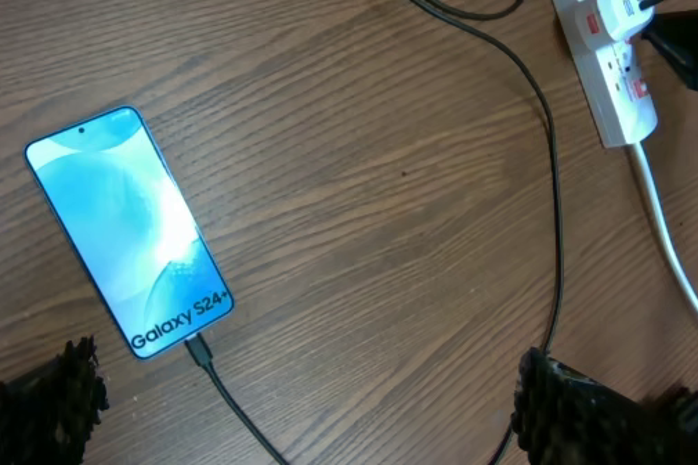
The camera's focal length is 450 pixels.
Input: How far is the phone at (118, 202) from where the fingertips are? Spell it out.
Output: twenty-four centimetres
